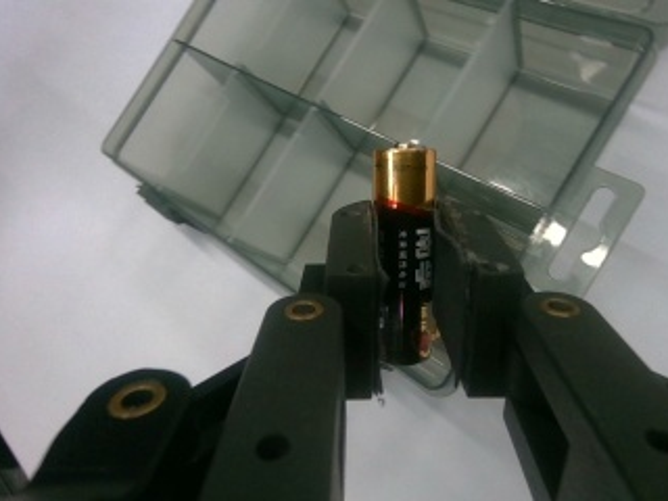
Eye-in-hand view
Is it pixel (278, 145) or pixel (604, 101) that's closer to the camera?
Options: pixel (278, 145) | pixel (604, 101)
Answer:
pixel (604, 101)
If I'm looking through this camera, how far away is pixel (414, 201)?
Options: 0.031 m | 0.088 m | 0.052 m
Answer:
0.088 m
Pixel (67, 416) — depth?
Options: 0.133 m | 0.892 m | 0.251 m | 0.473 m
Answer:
0.251 m
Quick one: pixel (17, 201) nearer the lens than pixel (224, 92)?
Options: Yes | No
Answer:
No
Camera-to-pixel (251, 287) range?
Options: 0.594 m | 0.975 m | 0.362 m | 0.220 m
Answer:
0.220 m
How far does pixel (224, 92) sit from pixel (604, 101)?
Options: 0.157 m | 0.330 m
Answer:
0.157 m
